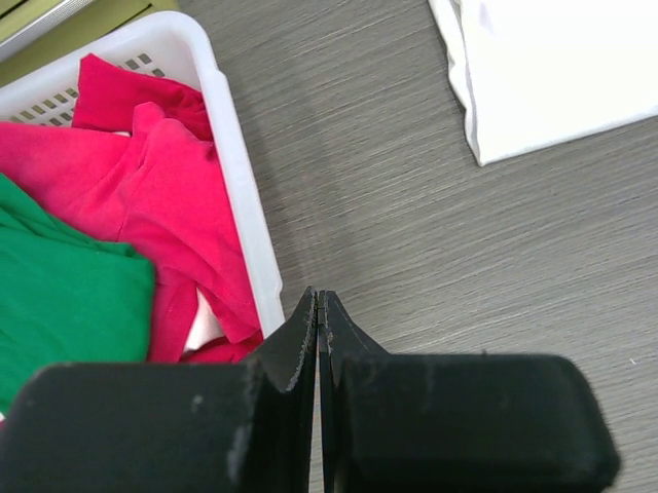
1. Is the point at [258, 151] or is the point at [561, 71] the farther one from the camera?
I'd go with the point at [258, 151].
2. Tell me how far it is between the point at [398, 228] and the basket at [238, 184]. Report lengths in centimeters. A rough figure will do.
About 13 cm, straight-line.
3. Depth ordering question: the point at [560, 19] in front of the basket at [238, 184] relative to the camera?
No
4. How far off is the point at [388, 327] from whoever took this picture (centimeters)? A rough figure will do.
Around 30 cm.
5. Not the pixel distance, the real one: how far is the point at [388, 327] from the point at [560, 19] (centimeters)? A rough figure will do.
Estimated: 25 cm.
6. What's the straight distance from the point at [465, 209] over to the point at [561, 71] (centimeters)? A rough figure will do.
The distance is about 11 cm.
7. If you measured straight from the point at [258, 151] to the point at [540, 82] with a ruler, what would you get (centimeters)? A rough figure will do.
Looks like 22 cm.
